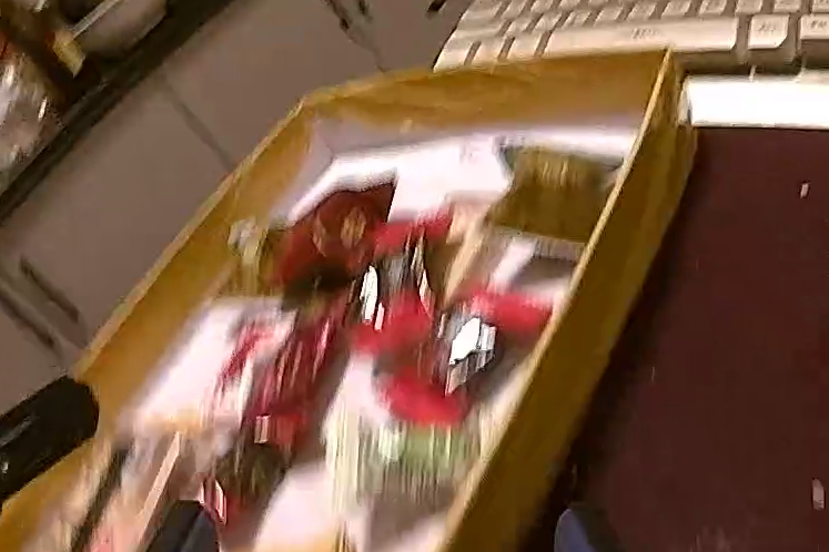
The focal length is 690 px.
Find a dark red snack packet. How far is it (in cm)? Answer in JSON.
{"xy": [327, 249], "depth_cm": 28.9}
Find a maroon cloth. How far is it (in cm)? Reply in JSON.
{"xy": [809, 259], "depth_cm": 19.3}
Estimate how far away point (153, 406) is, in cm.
33.0
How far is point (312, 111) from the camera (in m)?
0.384
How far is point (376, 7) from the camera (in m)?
1.199
